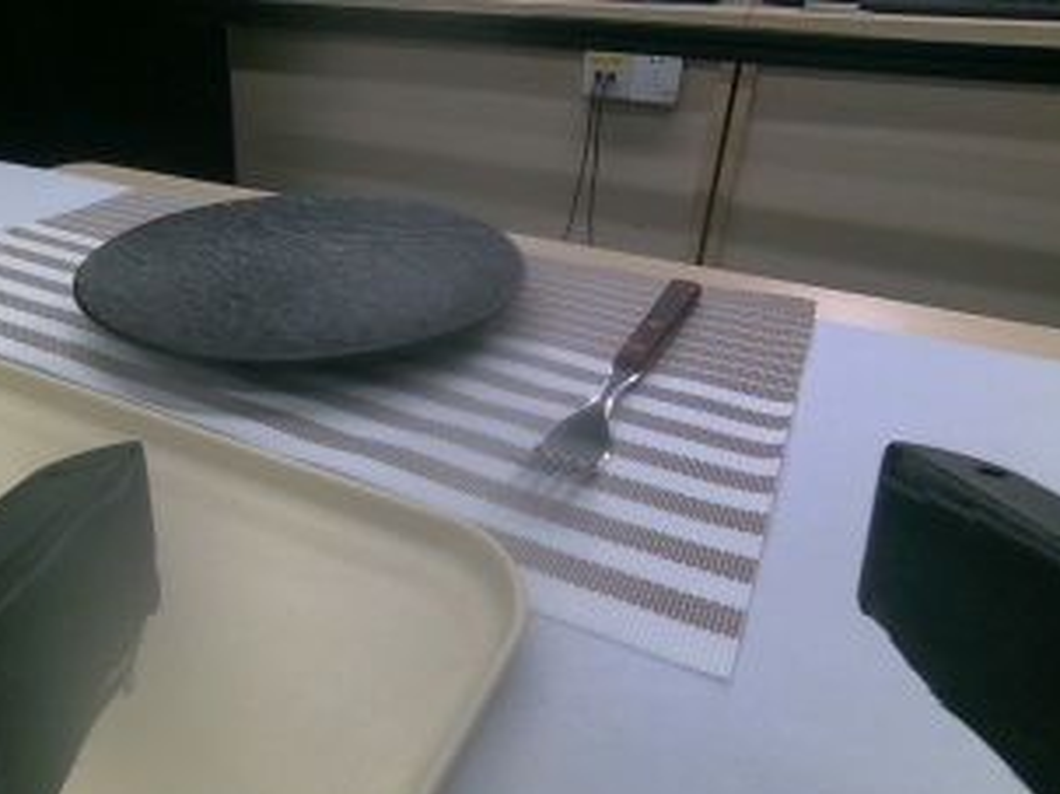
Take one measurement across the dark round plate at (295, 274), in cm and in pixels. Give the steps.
Real span ≈ 19.9 cm
Opposite edges: (75, 281), (523, 281)
Span in pixels = 523 - 75 = 448 px
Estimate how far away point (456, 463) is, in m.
0.262
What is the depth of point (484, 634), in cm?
19.0
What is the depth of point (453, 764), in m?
0.165
